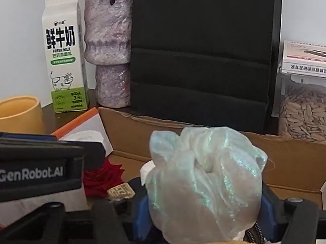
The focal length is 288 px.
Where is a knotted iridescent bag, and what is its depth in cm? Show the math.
Pixel: (205, 180)
Endpoints: (146, 178), (261, 194)
Span in the image = sqrt((261 - 146)^2 + (194 - 178)^2) = 116 px
Physical span: about 4.7 cm
Depth = focal length * physical span / span in the image = 288 * 4.7 / 116 = 11.7 cm
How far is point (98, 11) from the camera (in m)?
0.477
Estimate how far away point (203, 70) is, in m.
0.466
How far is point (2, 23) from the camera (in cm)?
76.9
